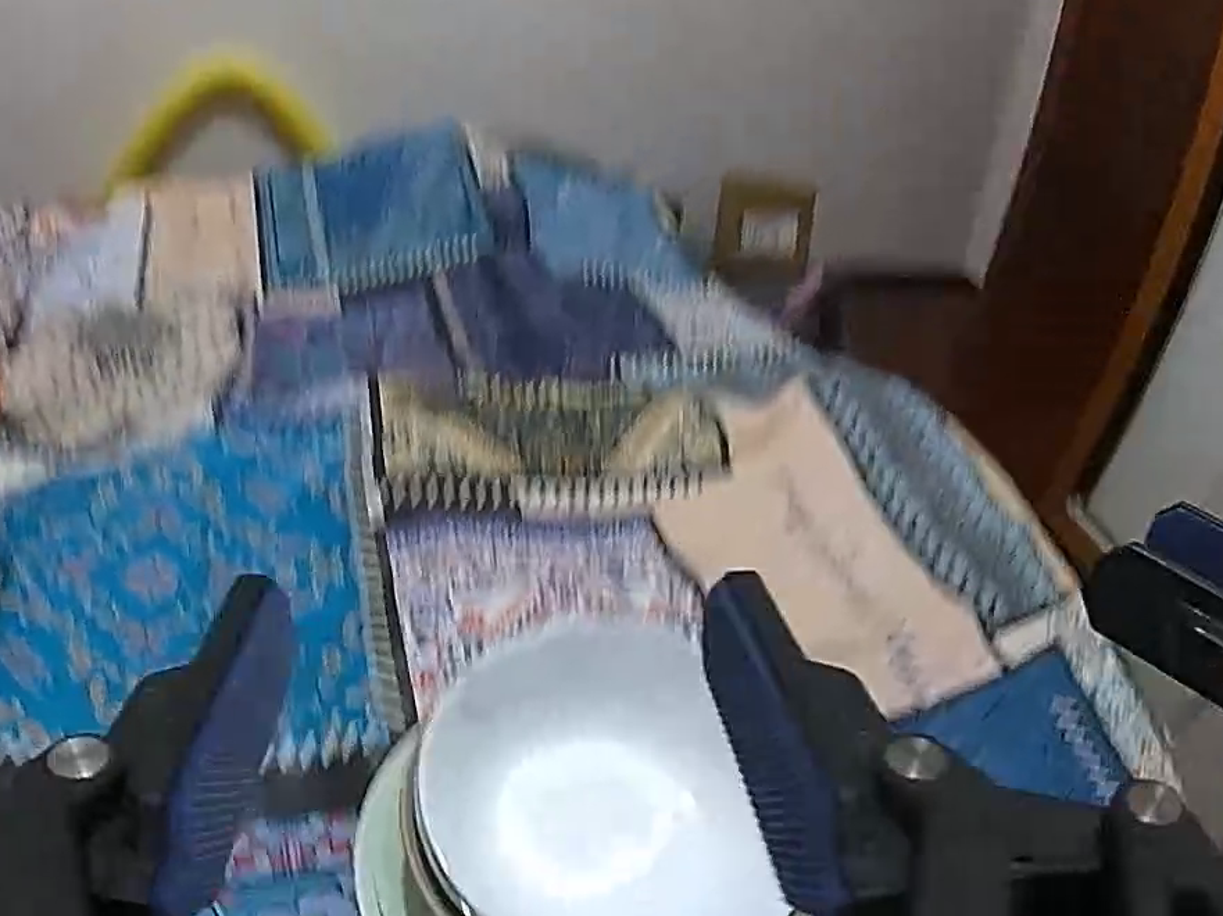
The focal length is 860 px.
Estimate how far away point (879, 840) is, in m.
0.07
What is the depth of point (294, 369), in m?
0.70
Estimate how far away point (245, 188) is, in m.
0.99
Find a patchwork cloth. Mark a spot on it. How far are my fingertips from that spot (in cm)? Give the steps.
Where the fingertips would meet: at (502, 598), depth ≈ 13.1 cm
Patchwork cloth: at (487, 446), depth ≈ 54.0 cm
Forward = object depth - fingertip depth = 54.0 - 13.1 = 40.9 cm
Right of the fingertips ≈ -1.0 cm
Down from the fingertips ≈ 0.9 cm
Distance = √(forward² + right² + down²) = √(40.9² + (-1.0)² + 0.9²) = 40.9 cm
